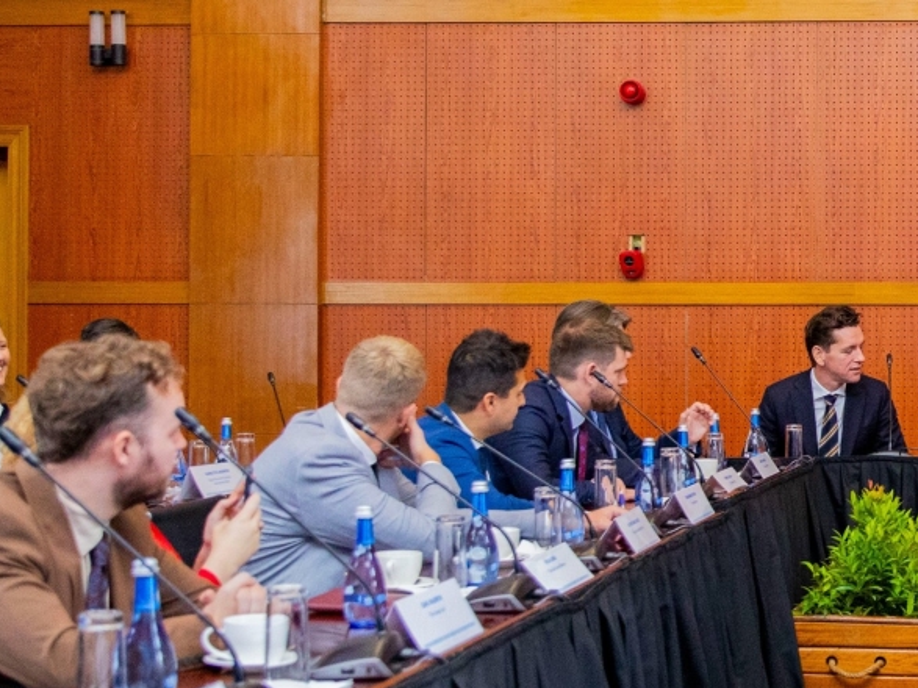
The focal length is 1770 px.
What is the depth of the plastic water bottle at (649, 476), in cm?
447.7
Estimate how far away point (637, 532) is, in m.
3.484
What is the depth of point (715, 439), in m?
5.574
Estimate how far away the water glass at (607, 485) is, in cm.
425.4
